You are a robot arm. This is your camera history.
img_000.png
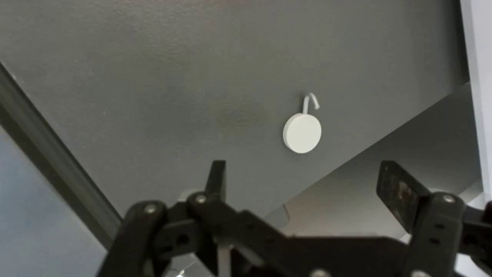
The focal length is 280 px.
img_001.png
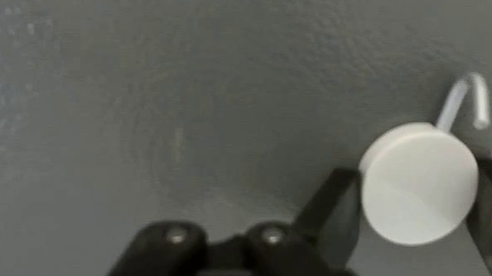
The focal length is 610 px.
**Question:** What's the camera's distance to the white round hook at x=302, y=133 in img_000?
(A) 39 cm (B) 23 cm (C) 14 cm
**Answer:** (B) 23 cm

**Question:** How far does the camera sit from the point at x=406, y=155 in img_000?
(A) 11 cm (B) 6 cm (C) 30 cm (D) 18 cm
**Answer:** (C) 30 cm

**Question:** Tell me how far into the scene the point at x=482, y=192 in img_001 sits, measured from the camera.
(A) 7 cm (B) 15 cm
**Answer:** (B) 15 cm

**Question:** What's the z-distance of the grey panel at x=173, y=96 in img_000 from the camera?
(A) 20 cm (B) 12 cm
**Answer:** (A) 20 cm

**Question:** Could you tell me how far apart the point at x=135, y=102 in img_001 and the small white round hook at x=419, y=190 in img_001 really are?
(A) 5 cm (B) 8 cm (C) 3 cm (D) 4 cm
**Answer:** (B) 8 cm

